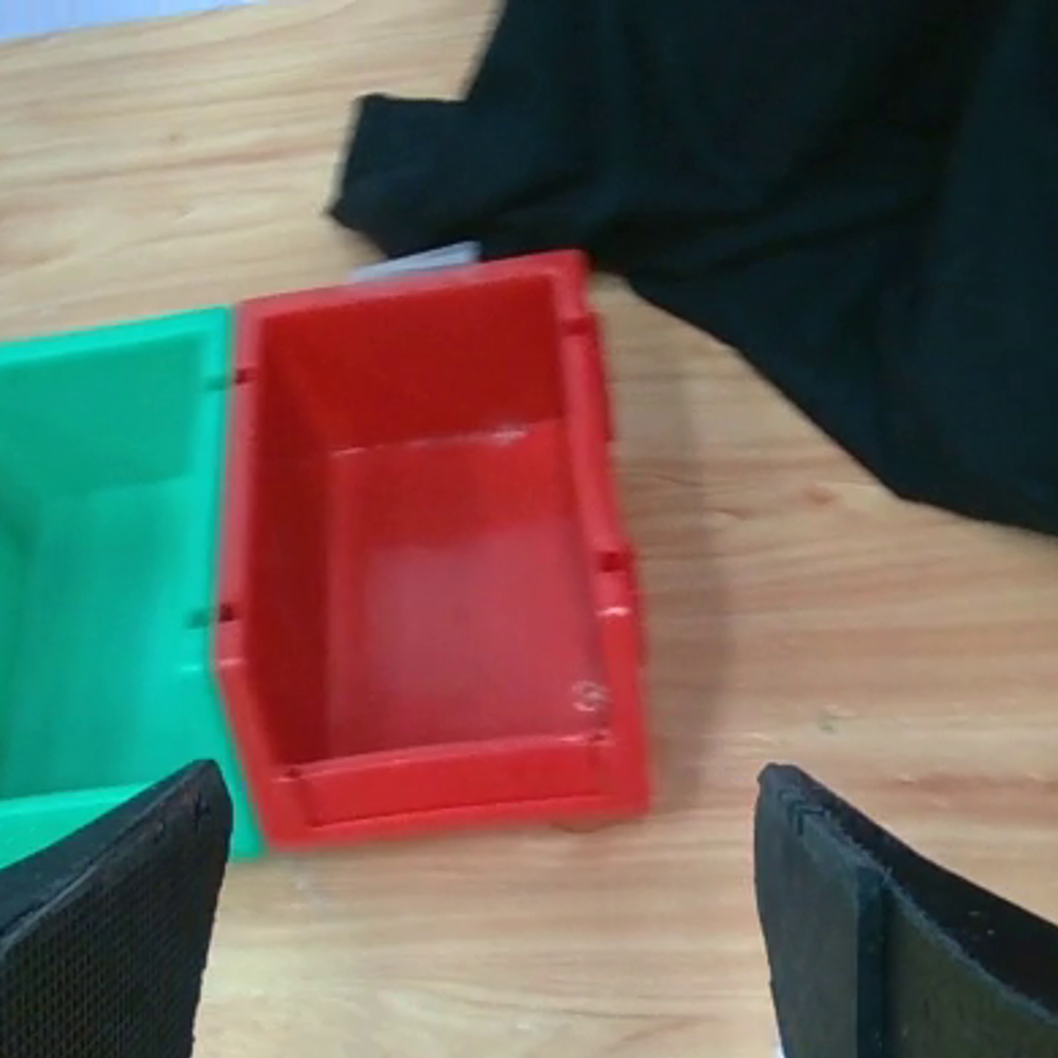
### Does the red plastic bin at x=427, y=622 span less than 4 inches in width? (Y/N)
N

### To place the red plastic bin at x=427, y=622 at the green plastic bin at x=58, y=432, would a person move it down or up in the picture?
up

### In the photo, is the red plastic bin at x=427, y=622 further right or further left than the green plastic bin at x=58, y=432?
right

